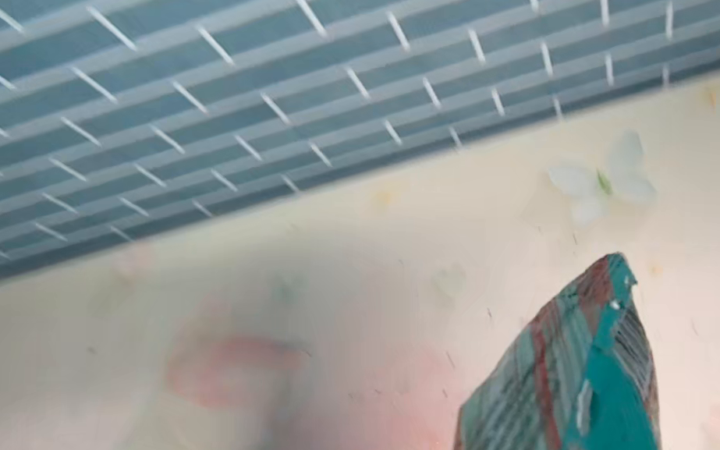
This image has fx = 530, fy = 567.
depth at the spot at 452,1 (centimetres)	48.9
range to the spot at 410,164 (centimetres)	64.2
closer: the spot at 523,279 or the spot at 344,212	spot at 523,279
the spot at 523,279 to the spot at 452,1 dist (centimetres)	25.3
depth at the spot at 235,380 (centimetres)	62.6
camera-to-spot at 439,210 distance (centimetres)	59.7
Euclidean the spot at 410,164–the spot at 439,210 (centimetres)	7.3
